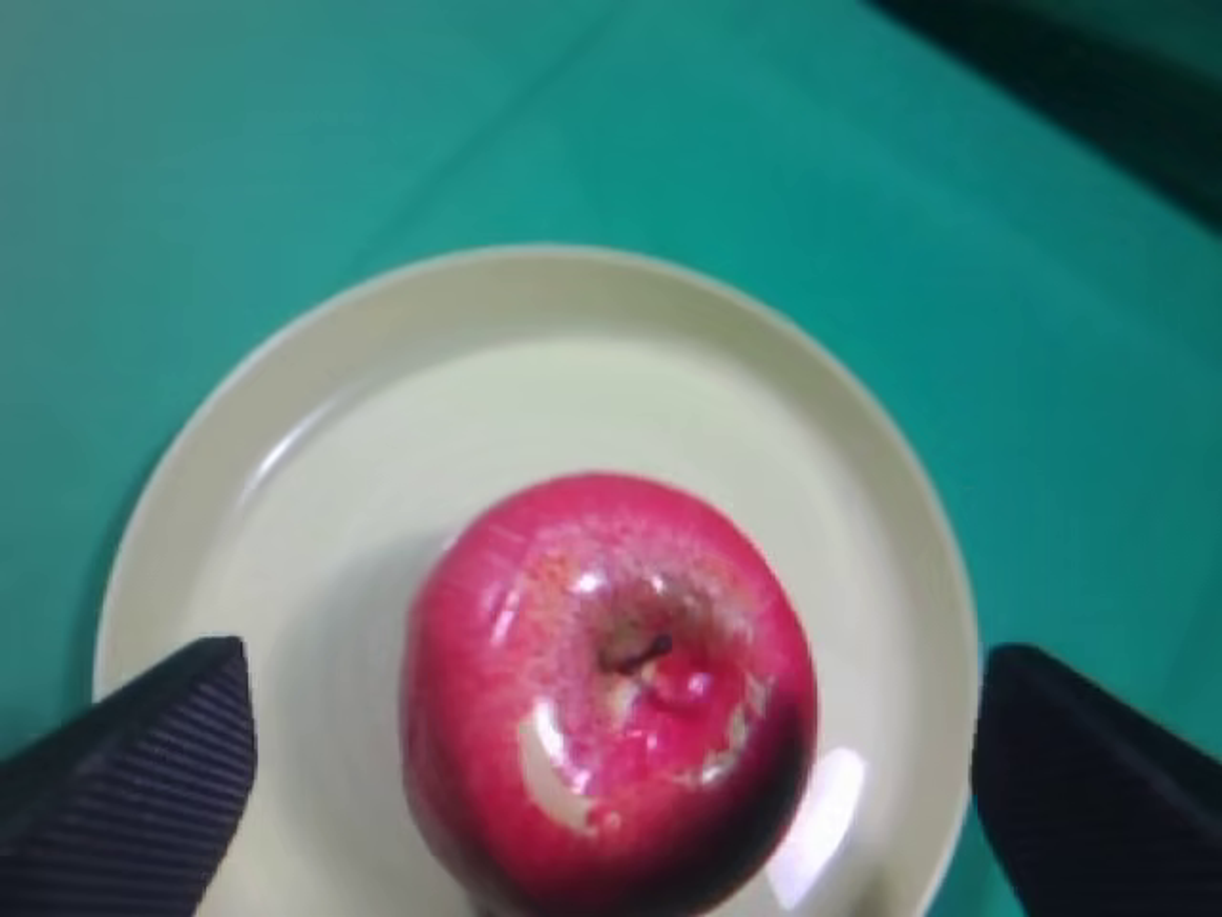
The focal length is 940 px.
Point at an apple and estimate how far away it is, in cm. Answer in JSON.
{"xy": [611, 700], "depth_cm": 14.8}
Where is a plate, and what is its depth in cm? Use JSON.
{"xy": [382, 440], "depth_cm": 22.9}
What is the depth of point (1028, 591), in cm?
24.1
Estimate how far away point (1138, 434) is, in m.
0.263
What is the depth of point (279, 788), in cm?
20.0
